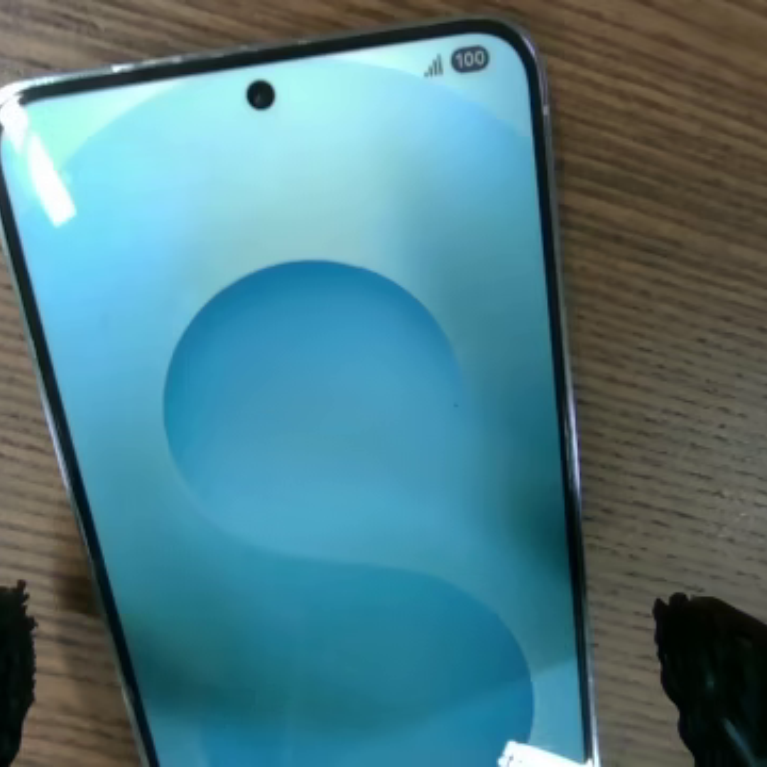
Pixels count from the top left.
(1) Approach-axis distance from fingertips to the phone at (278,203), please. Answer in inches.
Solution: Roughly 0.8 inches.
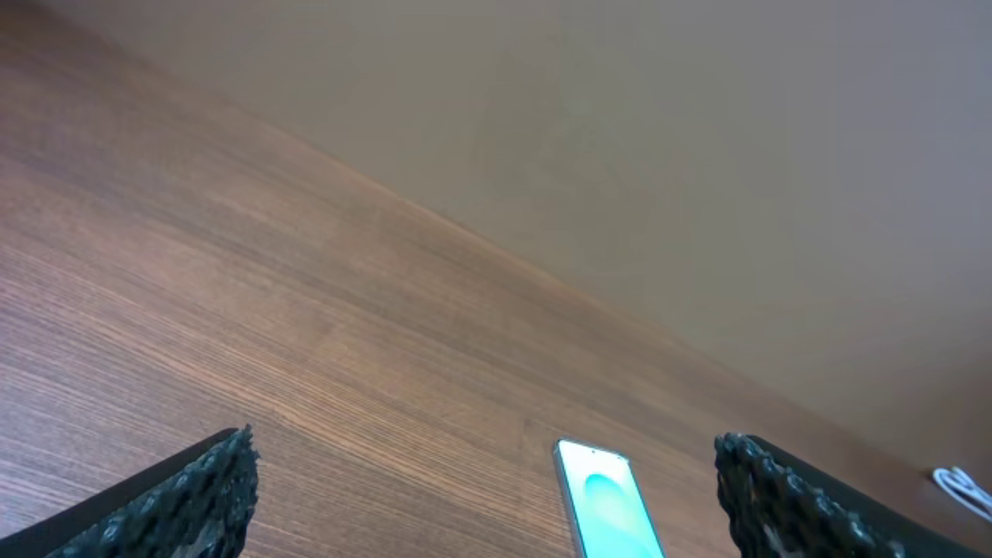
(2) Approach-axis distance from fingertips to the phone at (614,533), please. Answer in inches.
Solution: Roughly 6.1 inches.
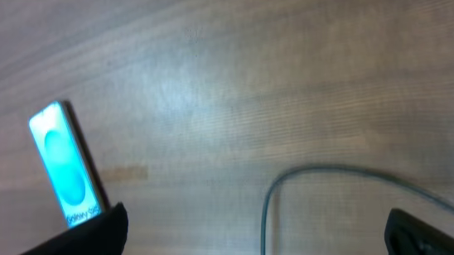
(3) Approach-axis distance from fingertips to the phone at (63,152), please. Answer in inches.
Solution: Roughly 7.7 inches.
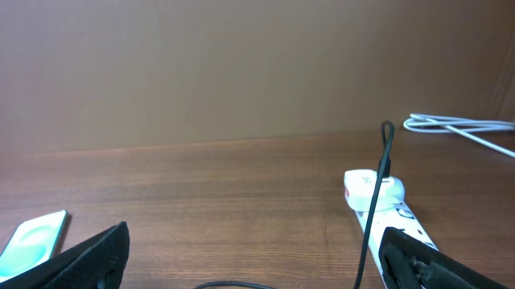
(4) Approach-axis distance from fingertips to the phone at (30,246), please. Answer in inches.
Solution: Roughly 7.8 inches.
